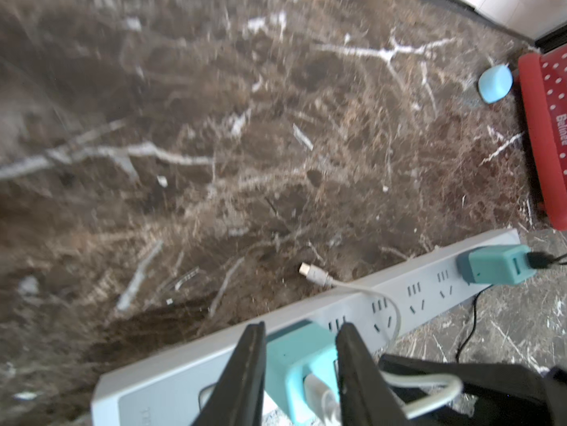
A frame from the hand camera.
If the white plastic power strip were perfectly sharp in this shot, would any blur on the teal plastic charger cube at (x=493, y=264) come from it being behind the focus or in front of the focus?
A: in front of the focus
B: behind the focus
B: behind the focus
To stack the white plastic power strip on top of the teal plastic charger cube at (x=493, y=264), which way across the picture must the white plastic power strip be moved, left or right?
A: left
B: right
B: right
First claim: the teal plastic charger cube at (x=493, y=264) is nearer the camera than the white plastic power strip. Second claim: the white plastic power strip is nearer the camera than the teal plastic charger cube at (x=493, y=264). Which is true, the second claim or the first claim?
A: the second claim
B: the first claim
A: the second claim
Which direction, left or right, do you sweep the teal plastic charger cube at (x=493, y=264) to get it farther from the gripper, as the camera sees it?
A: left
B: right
B: right
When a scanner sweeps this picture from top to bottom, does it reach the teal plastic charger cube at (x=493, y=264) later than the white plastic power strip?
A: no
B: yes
A: no
